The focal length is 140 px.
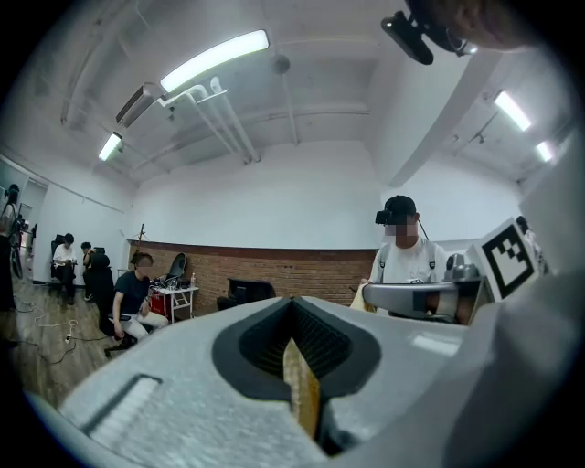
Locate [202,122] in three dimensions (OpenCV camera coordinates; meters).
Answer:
(-1.429, -1.745, 1.596)

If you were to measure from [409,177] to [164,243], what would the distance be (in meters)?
4.041

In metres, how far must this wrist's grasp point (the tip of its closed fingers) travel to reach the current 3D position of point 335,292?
1.722

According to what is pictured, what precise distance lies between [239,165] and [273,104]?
3.551ft

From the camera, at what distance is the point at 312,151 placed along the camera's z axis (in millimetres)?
1925

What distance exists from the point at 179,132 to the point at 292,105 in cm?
197.4

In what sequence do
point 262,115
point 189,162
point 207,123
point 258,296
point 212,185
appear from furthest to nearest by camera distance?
point 189,162
point 212,185
point 262,115
point 207,123
point 258,296

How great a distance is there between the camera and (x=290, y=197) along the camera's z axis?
5.933 feet

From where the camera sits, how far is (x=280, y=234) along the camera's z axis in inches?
68.03

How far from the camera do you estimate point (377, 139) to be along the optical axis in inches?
55.60

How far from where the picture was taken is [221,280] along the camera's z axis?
1850 mm

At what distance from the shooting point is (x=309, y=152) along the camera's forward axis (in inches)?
75.91

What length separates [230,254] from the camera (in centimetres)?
190.5

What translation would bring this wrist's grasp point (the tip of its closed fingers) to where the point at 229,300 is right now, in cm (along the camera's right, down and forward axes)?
(-44.3, 41.7, 73.6)

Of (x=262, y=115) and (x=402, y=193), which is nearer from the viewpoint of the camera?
(x=402, y=193)

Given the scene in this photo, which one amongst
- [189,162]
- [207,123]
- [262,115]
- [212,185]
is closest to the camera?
[207,123]

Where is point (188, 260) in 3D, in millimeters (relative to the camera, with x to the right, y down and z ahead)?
(-1780, 478, 2007)

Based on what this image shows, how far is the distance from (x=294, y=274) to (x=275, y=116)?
2.163 m

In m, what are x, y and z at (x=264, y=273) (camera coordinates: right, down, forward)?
(-0.378, 0.557, 1.776)

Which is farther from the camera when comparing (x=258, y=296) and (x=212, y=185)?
(x=212, y=185)

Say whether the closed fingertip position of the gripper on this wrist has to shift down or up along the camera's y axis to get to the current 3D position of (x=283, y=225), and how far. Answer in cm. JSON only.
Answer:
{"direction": "up", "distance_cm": 14.1}

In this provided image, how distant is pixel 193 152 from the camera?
2041mm

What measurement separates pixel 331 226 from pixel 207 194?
2.017m

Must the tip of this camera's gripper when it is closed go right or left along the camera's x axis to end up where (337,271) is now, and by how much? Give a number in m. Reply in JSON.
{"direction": "right", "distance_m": 0.552}

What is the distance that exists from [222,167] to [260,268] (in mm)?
1828

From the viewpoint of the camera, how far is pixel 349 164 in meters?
1.788

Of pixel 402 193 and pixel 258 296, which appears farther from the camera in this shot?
pixel 402 193
